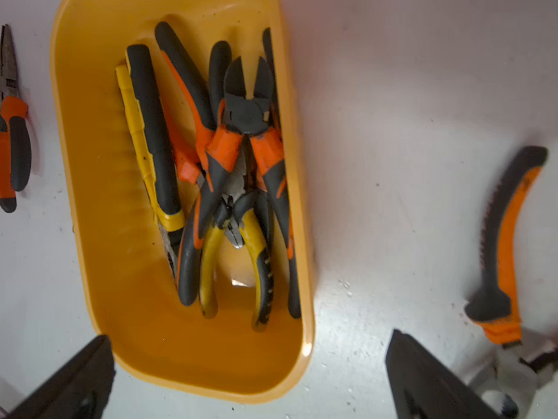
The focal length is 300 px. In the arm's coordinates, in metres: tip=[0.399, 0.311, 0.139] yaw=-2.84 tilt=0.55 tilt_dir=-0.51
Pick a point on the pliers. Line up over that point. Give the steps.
Pliers: at (8, 138)
Going straight down, the gripper lands at: (311, 276)
Gap right in the picture ≈ -0.347 m
Gap up in the picture ≈ 0.076 m
Picture right, in the arm's axes = (cos(yaw), sin(yaw)) = (cos(-2.84), sin(-2.84)) = (-0.955, -0.297)
Picture up, in the arm's axes = (-sin(yaw), cos(yaw)) = (0.297, -0.955)
Move = gap right × picture right + gap up × picture up = -0.347 × (-0.955, -0.297) + 0.076 × (0.297, -0.955) = (0.354, 0.030) m
Target = tip + move = (0.399, 0.311) + (0.354, 0.030) = (0.753, 0.341) m
Distance to move = √(0.354² + 0.030²) = 0.355 m
Lined up to begin with (within 0.02 m)? 0.355 ≥ 0.02, so no
